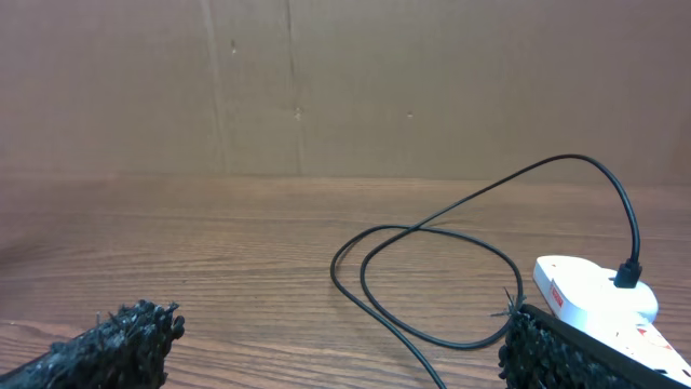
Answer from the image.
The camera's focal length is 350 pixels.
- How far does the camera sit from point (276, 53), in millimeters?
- 575 mm
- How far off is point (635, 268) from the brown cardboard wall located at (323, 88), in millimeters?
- 473 mm
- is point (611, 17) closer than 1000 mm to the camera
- Yes
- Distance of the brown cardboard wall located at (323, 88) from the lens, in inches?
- 23.1 in
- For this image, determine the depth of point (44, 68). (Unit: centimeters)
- 63.7 cm
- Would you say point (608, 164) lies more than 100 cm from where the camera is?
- No
